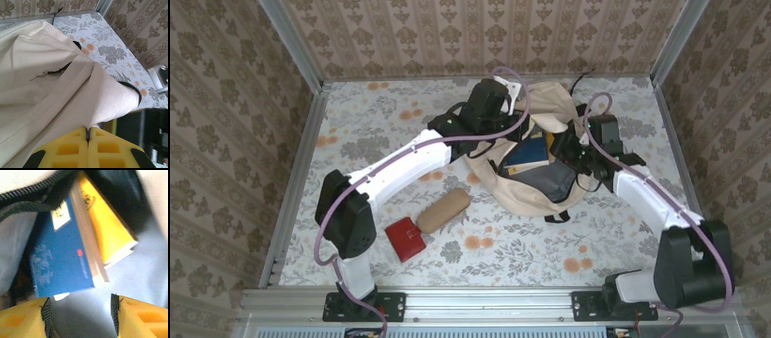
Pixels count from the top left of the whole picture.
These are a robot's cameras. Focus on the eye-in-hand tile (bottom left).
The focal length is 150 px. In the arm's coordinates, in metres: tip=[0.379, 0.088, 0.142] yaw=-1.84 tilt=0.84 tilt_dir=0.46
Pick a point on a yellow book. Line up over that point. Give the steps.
Yellow book: at (107, 230)
Where the gripper would land: (139, 284)
Offset right in the picture ≈ -0.013 m
Offset up in the picture ≈ 0.062 m
Picture right, in the arm's axes = (cos(yaw), sin(yaw)) = (cos(-1.84), sin(-1.84)) = (-0.266, -0.964)
Picture up, in the arm's axes = (-sin(yaw), cos(yaw)) = (0.964, -0.266)
Move = offset right · picture right + offset up · picture up = -0.013 · (-0.266, -0.964) + 0.062 · (0.964, -0.266) = (0.063, -0.004) m
Goal = tip + move = (0.379, 0.088) + (0.063, -0.004) = (0.442, 0.084) m
Length of the move = √(0.063² + (-0.004)²) = 0.063 m
Lined up before moving (within 0.02 m)? 0.063 ≥ 0.02, so no
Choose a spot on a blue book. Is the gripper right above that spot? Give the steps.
Blue book: at (59, 258)
Where the gripper would land: (139, 284)
Offset right in the picture ≈ -0.077 m
Offset up in the picture ≈ 0.035 m
Picture right, in the arm's axes = (cos(yaw), sin(yaw)) = (cos(-1.84), sin(-1.84)) = (-0.266, -0.964)
Picture up, in the arm's axes = (-sin(yaw), cos(yaw)) = (0.964, -0.266)
Move = offset right · picture right + offset up · picture up = -0.077 · (-0.266, -0.964) + 0.035 · (0.964, -0.266) = (0.054, 0.065) m
Goal = tip + move = (0.379, 0.088) + (0.054, 0.065) = (0.433, 0.153) m
Length of the move = √(0.054² + 0.065²) = 0.085 m
Lined up (within 0.02 m)? 0.085 ≥ 0.02, so no
